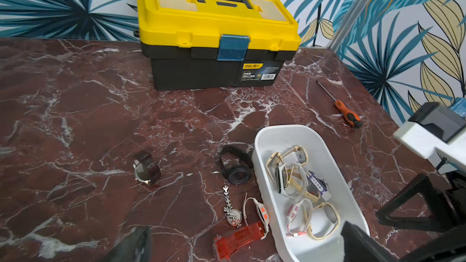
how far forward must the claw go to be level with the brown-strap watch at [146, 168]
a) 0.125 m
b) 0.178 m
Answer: b
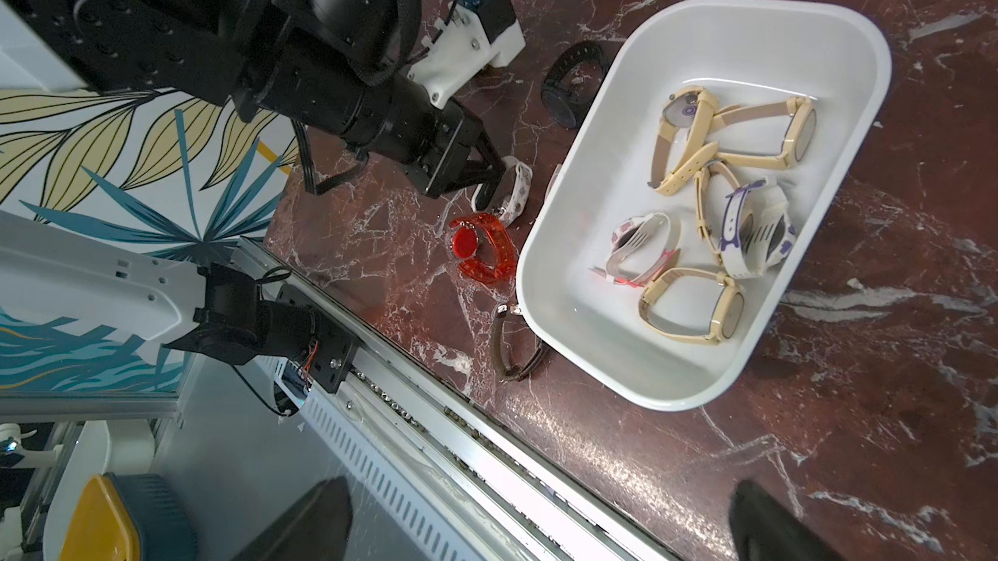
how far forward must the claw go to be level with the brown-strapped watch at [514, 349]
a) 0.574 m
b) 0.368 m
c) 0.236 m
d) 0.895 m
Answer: c
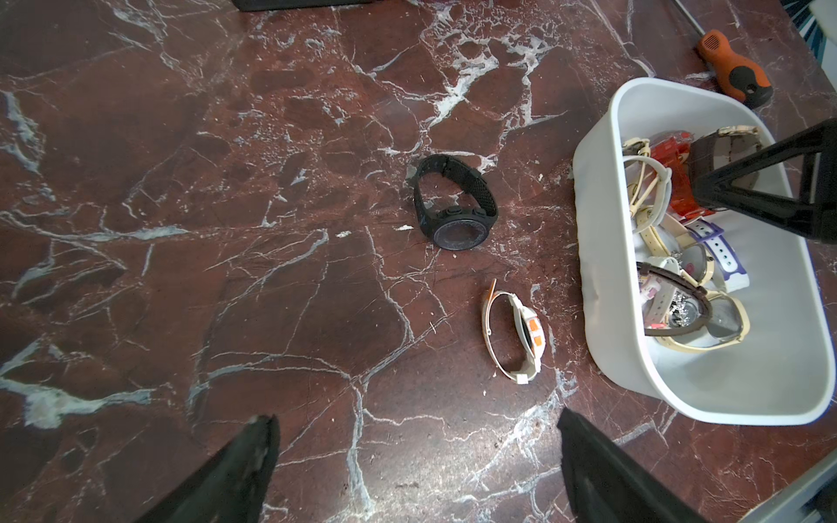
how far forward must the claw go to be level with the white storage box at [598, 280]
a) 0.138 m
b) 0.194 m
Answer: a
